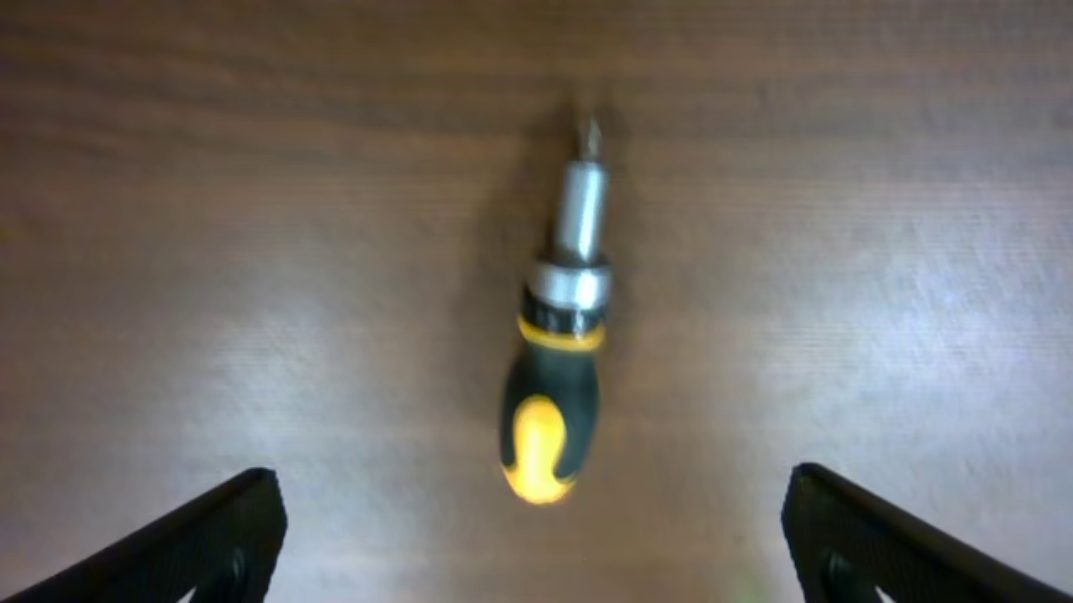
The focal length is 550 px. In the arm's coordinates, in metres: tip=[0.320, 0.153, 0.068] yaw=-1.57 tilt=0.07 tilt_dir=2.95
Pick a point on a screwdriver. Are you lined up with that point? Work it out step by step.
Screwdriver: at (554, 387)
Spot straight below the gripper: (537, 320)
Gap right in the image ≈ 0.005 m
Gap up in the image ≈ -0.020 m
Image right, in the arm's axes = (cos(yaw), sin(yaw)) = (cos(-1.57), sin(-1.57)) = (0.001, -1.000)
Image up, in the arm's axes = (-sin(yaw), cos(yaw)) = (1.000, 0.001)
Move = gap right · image right + gap up · image up = 0.005 · (0.001, -1.000) + (-0.020) · (1.000, 0.001) = (-0.020, -0.005) m
Goal = tip + move = (0.320, 0.153) + (-0.020, -0.005) = (0.300, 0.148) m
Distance to move = √((-0.020)² + (-0.005)²) = 0.021 m
Lined up (within 0.02 m)? 0.021 ≥ 0.02, so no
